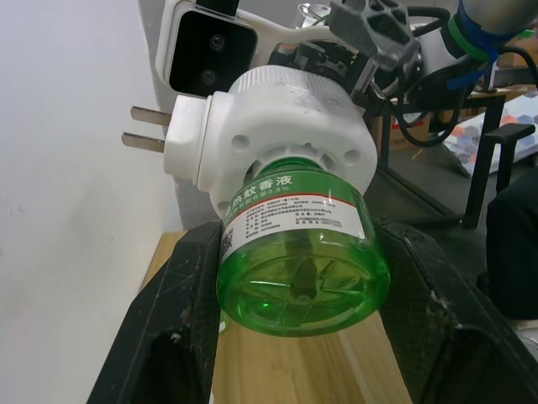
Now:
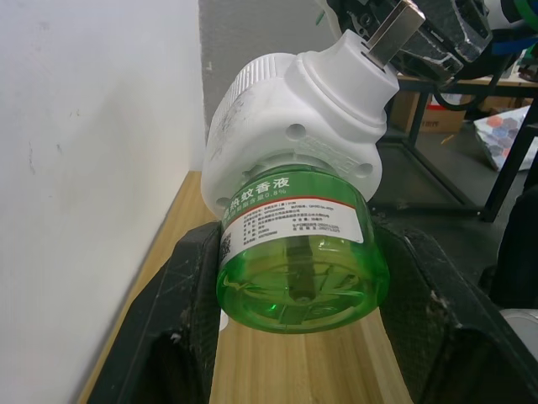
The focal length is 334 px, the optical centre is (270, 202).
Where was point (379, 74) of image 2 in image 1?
moved
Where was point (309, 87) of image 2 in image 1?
moved
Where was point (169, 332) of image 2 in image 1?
on the gripper
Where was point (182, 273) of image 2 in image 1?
on the gripper
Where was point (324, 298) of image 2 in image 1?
on the gripper
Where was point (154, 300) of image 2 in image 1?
on the gripper
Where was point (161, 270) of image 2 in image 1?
on the gripper
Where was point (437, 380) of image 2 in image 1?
on the gripper
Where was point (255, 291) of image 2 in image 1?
on the gripper
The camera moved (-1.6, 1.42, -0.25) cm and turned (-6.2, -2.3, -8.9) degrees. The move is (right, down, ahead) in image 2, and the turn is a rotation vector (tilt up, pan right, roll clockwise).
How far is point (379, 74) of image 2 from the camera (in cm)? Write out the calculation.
In image 1: it moved, so can't triangulate
Estimated depth ≈ 9.4 cm
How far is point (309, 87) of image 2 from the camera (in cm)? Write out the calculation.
In image 1: it moved, so can't triangulate
Estimated depth ≈ 9.8 cm
